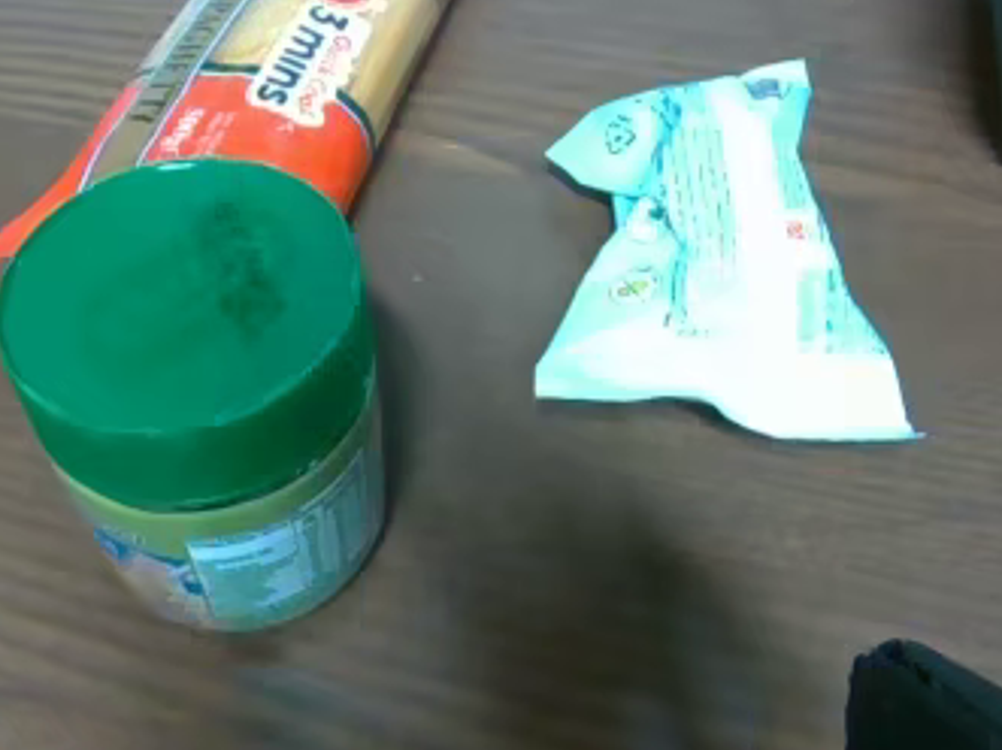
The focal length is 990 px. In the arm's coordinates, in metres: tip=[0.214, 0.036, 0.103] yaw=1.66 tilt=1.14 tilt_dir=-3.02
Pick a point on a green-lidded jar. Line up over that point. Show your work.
Green-lidded jar: at (183, 300)
Spot straight below the gripper: below the image
Error right in the image ≈ -0.033 m
Error up in the image ≈ 0.079 m
Image right, in the arm's axes = (cos(yaw), sin(yaw)) = (cos(1.66), sin(1.66)) = (-0.089, 0.996)
Image up, in the arm's axes = (-sin(yaw), cos(yaw)) = (-0.996, -0.089)
Move = error right · image right + error up · image up = -0.033 · (-0.089, 0.996) + 0.079 · (-0.996, -0.089) = (-0.076, -0.040) m
New position = tip + move = (0.214, 0.036) + (-0.076, -0.040) = (0.138, -0.004) m
Distance to move = √((-0.076)² + (-0.040)²) = 0.086 m
Lined up to begin with (within 0.02 m)? 0.086 ≥ 0.02, so no
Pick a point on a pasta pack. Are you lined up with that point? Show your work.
Pasta pack: at (270, 83)
Spot straight below the gripper: below the image
Error right in the image ≈ -0.033 m
Error up in the image ≈ 0.204 m
Image right, in the arm's axes = (cos(yaw), sin(yaw)) = (cos(1.66), sin(1.66)) = (-0.089, 0.996)
Image up, in the arm's axes = (-sin(yaw), cos(yaw)) = (-0.996, -0.089)
Move = error right · image right + error up · image up = -0.033 · (-0.089, 0.996) + 0.204 · (-0.996, -0.089) = (-0.200, -0.051) m
New position = tip + move = (0.214, 0.036) + (-0.200, -0.051) = (0.014, -0.015) m
Distance to move = √((-0.200)² + (-0.051)²) = 0.206 m
Lined up (within 0.02 m)? 0.206 ≥ 0.02, so no
